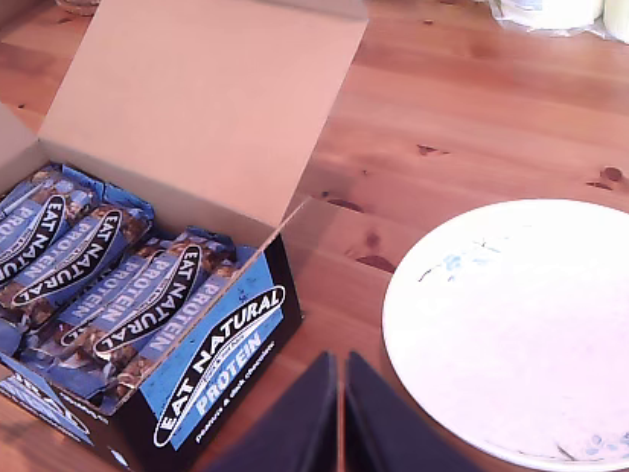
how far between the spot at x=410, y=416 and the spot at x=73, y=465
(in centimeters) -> 37.5 cm.
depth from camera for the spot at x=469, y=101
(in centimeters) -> 62.3 cm.
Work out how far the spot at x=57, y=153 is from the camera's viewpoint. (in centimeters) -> 52.6 cm.
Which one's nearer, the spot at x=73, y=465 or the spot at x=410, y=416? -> The spot at x=410, y=416.
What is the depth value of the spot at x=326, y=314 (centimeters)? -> 47.1 cm.
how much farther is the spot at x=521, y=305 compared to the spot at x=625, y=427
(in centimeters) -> 7.3 cm.
